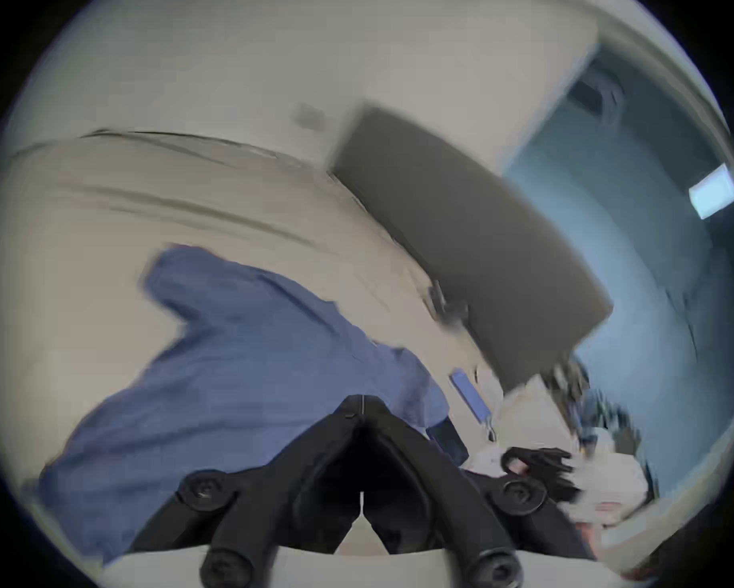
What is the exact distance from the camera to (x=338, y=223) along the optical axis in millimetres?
897

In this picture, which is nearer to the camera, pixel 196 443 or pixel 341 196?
pixel 196 443

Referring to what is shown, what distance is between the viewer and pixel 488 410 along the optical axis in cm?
55.2

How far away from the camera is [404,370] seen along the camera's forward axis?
490 mm

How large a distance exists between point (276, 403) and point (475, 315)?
733 mm

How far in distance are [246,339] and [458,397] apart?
52.5 centimetres

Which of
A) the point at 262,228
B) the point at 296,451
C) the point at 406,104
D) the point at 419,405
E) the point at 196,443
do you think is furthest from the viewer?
the point at 406,104

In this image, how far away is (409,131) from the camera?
2.997ft

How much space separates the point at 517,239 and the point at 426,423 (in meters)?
0.651

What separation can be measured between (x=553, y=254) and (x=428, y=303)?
19.05 inches

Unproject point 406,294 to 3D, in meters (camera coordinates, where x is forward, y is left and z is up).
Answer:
(0.778, -0.135, 0.000)

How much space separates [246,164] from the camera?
0.847 m

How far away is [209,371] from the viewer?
0.256 m

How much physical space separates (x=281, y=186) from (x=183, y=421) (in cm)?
91.2

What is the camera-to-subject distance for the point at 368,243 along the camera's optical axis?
3.000 ft

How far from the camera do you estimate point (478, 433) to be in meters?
0.470

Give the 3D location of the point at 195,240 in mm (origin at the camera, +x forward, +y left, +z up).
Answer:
(393, 369, 118)

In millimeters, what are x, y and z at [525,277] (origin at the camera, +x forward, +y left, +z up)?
(650, -536, 58)

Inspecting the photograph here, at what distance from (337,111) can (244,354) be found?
129.7cm

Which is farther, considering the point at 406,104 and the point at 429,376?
the point at 406,104

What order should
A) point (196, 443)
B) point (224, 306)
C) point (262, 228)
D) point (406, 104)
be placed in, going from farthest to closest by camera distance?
point (406, 104)
point (262, 228)
point (224, 306)
point (196, 443)

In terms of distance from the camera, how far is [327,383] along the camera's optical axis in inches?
14.18
